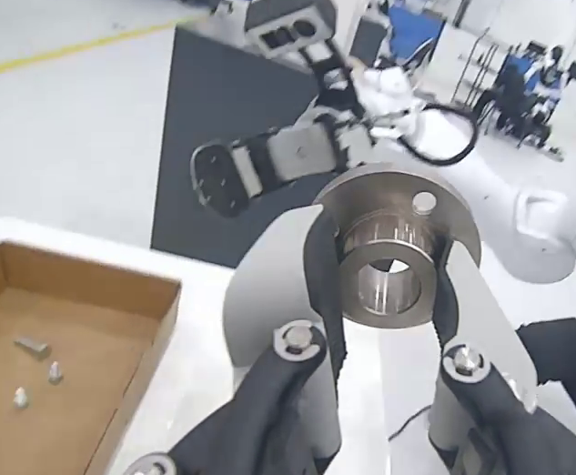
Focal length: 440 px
- Could you estimate how far the spot at <197, 337> is from the camera in centimetres?
= 60.0
- How much more remote from the camera is the spot at <165, 280> than the spot at <473, 362> in centimetres?
= 49.8
- I'd like to know the distance between the spot at <197, 337> and the spot at <473, 362>. Measure in centimetres.
= 55.3
- Could you estimate how far the spot at <347, 367> is from the camera in centimetres?
= 60.0
